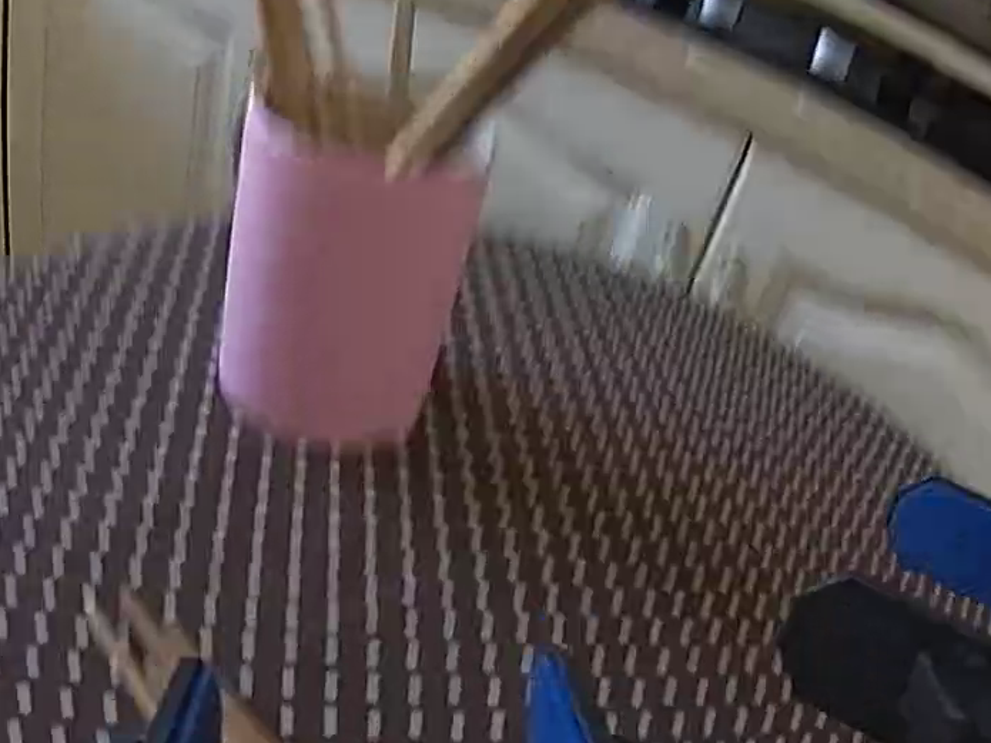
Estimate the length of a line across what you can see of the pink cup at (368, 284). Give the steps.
Physical size ≈ 7.6 cm
Endpoints: (230, 260), (453, 299)
Apparent size = √((453 − 230)² + (299 − 260)²) = 226 px
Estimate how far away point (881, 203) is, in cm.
52.5
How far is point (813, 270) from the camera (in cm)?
58.3
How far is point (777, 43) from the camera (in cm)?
60.9
